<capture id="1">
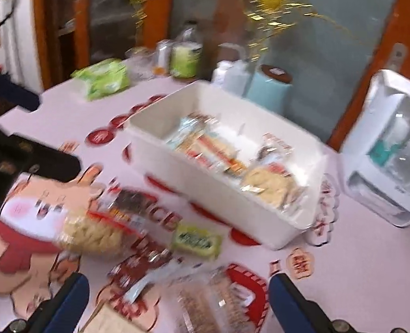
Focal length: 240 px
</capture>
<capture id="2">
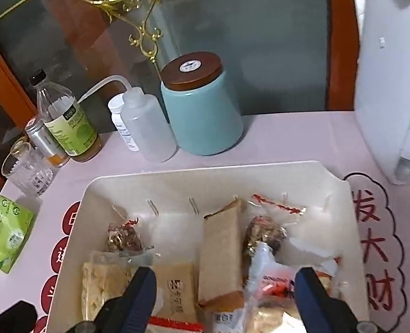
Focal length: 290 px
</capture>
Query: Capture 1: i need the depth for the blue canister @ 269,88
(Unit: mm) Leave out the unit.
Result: 554
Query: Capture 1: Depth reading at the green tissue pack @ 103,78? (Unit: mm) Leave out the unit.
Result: 571
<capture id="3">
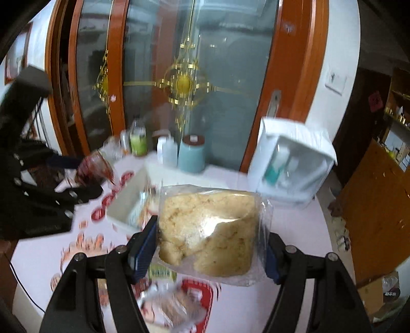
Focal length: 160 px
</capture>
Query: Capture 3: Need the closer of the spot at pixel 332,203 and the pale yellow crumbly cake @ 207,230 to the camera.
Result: pale yellow crumbly cake @ 207,230
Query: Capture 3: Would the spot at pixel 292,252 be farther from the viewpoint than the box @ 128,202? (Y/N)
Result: N.
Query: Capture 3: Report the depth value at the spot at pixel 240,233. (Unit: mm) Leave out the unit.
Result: 91
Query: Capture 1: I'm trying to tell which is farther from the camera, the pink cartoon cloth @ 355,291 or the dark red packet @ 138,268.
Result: pink cartoon cloth
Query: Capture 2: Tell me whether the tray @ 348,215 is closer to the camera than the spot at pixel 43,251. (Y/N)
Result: Y.
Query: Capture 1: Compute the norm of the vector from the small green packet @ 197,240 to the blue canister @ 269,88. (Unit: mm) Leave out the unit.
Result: 413
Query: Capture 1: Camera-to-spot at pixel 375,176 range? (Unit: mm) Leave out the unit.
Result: 420
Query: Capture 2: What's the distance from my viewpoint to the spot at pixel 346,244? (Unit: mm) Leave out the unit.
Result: 256
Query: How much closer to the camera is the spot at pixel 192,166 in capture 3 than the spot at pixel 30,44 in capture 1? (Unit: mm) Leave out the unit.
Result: 428
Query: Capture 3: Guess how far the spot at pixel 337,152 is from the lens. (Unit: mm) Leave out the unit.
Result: 2202
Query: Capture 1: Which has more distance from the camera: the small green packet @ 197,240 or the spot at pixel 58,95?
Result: spot at pixel 58,95
